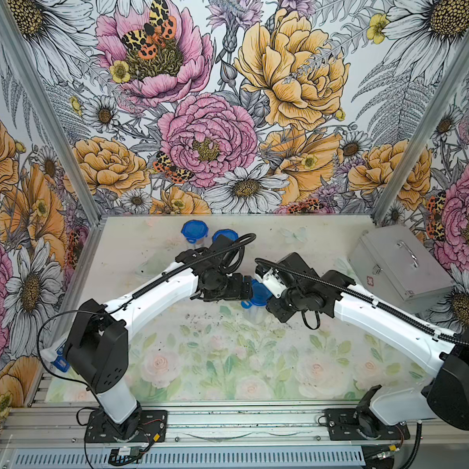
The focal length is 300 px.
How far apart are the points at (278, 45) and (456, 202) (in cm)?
67.3
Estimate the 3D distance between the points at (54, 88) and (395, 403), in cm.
117.8
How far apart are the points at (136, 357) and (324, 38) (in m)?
1.026
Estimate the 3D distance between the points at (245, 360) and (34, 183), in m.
0.814
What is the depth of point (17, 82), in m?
0.811
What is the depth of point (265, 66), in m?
0.847
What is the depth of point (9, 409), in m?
0.778
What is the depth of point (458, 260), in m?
0.856
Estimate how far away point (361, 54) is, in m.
0.822
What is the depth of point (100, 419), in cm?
75.7
